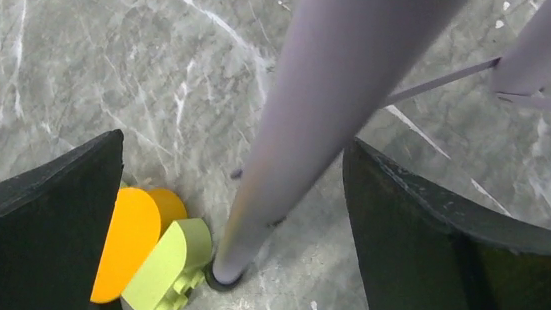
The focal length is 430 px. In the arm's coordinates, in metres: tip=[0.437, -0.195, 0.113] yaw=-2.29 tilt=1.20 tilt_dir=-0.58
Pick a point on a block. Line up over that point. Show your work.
Block: pixel (170, 273)
Spot straight below the gripper: (296, 172)
Offset right in the image ≈ -0.056 m
Offset up in the image ≈ -0.052 m
Image right, in the arm's axes = (cos(yaw), sin(yaw)) = (cos(-2.29), sin(-2.29)) = (-0.659, -0.752)
Image up, in the arm's axes = (-sin(yaw), cos(yaw)) = (0.752, -0.659)
Move = offset right * image right + offset up * image up = -0.056 * (-0.659, -0.752) + (-0.052) * (0.752, -0.659) = (-0.002, 0.076) m
New position = tip + move = (0.437, -0.195) + (-0.002, 0.076) = (0.435, -0.119) m
Distance to move = sqrt((-0.002)^2 + 0.076^2) = 0.076 m
Lined up to begin with (within 0.02 m)? 0.076 >= 0.02, so no
